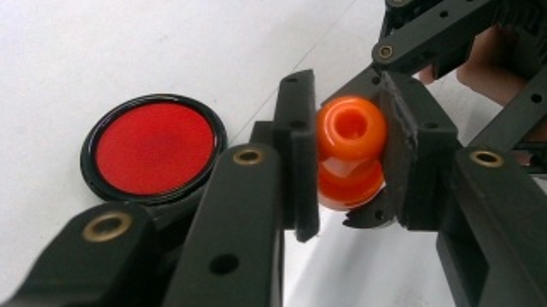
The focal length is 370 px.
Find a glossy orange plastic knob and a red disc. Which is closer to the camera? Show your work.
Glossy orange plastic knob: pixel (350, 120), depth ≈ 9.7 cm
Red disc: pixel (155, 149), depth ≈ 18.3 cm
Depths: 9.7 < 18.3
Answer: glossy orange plastic knob
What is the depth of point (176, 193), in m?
0.170
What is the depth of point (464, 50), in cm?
15.4
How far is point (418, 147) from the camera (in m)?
0.076
